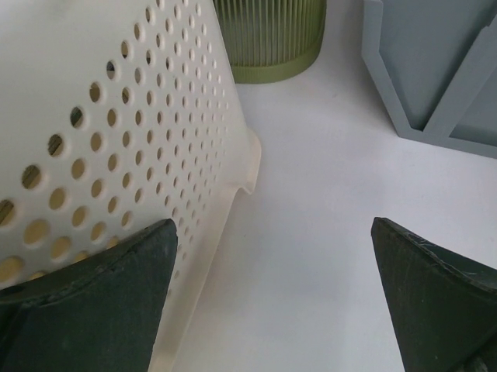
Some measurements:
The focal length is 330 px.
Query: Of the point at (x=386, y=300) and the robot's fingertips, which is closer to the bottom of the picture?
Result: the point at (x=386, y=300)
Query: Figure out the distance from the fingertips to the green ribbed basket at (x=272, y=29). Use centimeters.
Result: 22.4
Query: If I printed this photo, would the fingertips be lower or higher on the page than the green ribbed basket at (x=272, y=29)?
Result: lower
